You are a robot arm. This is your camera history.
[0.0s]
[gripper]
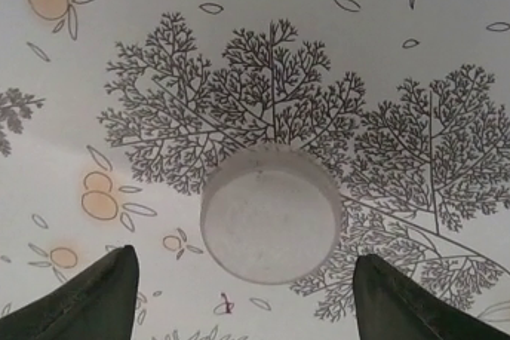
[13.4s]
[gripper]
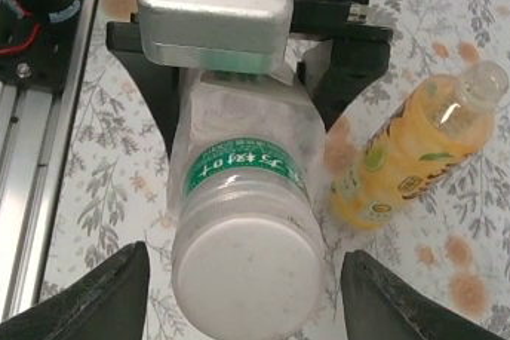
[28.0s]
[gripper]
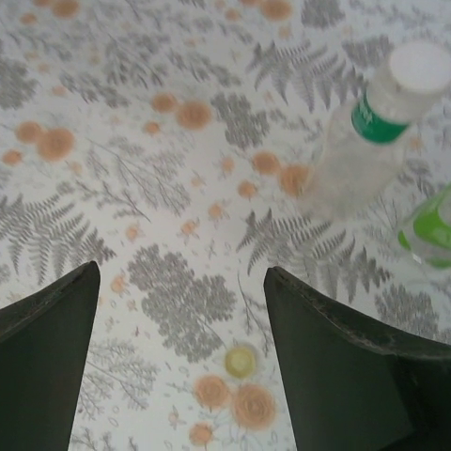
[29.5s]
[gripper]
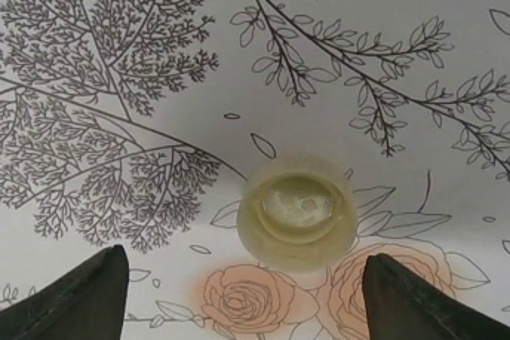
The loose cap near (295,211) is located 2.1 centimetres from the end effector's fingertips.
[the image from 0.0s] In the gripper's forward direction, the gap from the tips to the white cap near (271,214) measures 1.5 centimetres.
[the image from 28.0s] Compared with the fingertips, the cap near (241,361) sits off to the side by 5.6 centimetres right.
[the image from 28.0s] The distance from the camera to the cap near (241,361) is 35.9 centimetres.
